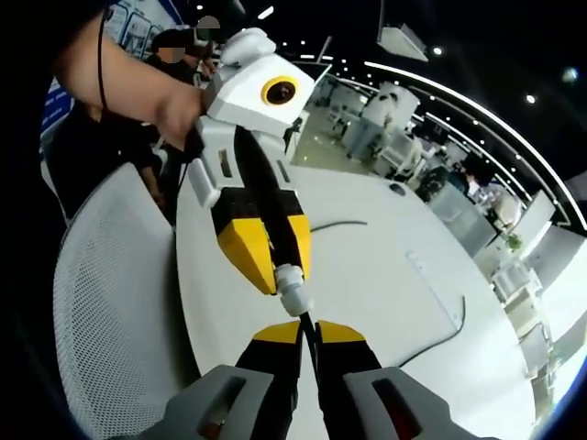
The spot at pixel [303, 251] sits 0.13 meters from the camera.
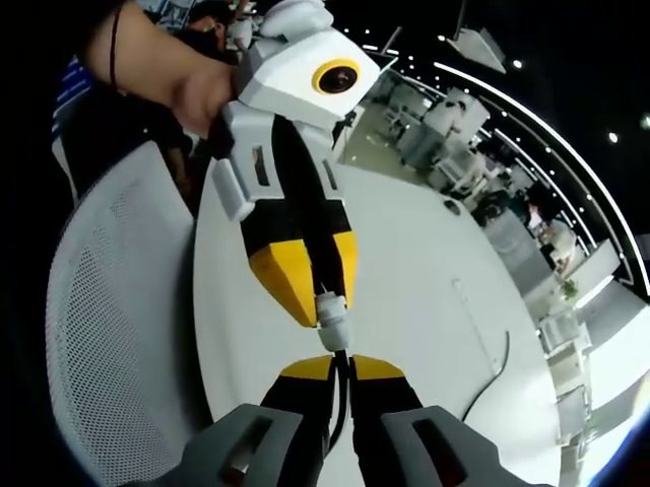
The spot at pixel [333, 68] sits 0.08 meters from the camera.
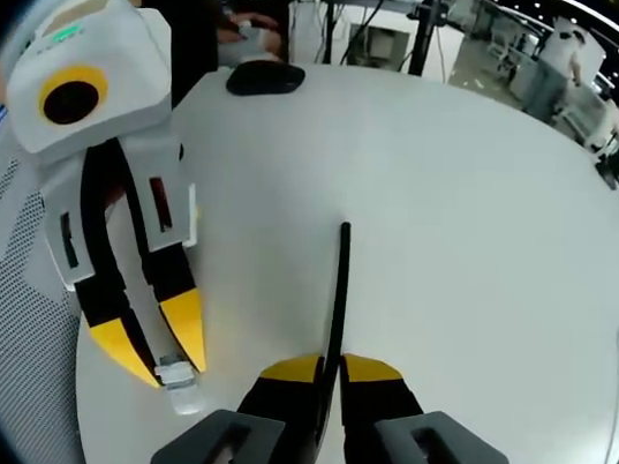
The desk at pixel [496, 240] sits 0.16 meters from the camera.
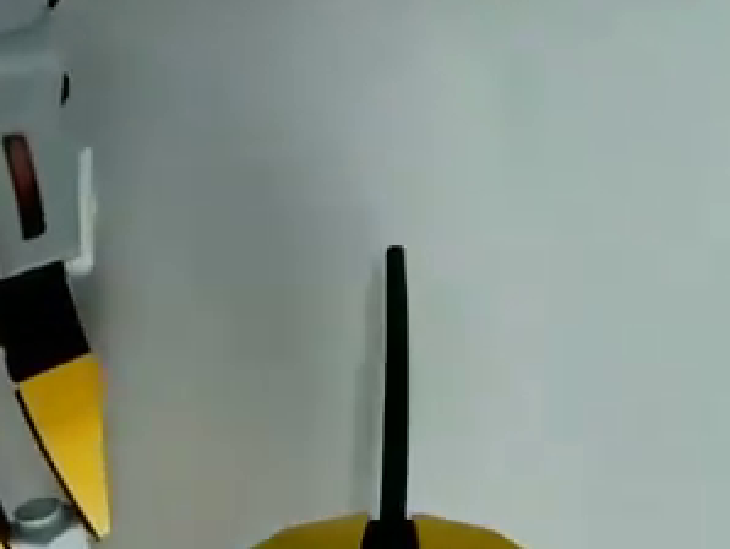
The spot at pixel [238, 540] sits 0.13 meters from the camera.
